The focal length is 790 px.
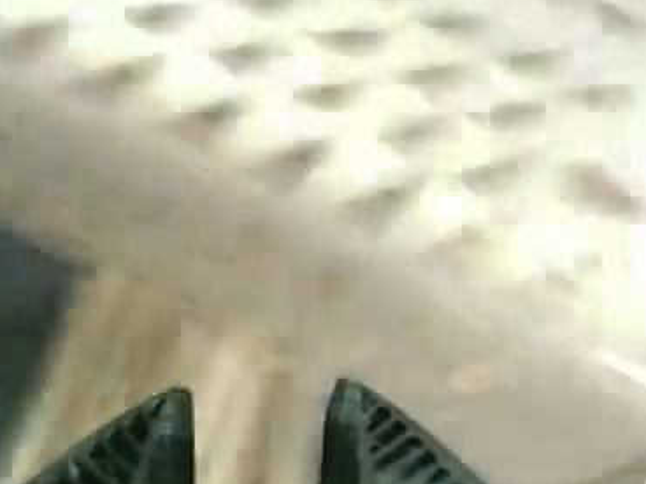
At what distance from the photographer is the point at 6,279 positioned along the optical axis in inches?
7.24

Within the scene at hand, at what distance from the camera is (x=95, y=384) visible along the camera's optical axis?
7.03 inches

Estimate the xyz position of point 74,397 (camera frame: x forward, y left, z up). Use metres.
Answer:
(0.176, 0.057, -0.035)

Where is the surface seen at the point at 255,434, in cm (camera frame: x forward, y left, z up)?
(18.3, 1.6, -4.5)

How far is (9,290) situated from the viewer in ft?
0.60

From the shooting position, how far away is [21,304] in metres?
0.18

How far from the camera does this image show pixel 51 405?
174 millimetres

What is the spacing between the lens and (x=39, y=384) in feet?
0.58

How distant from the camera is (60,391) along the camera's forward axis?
17.6 centimetres

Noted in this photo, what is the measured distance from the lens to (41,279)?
186 millimetres

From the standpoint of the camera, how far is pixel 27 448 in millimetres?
169
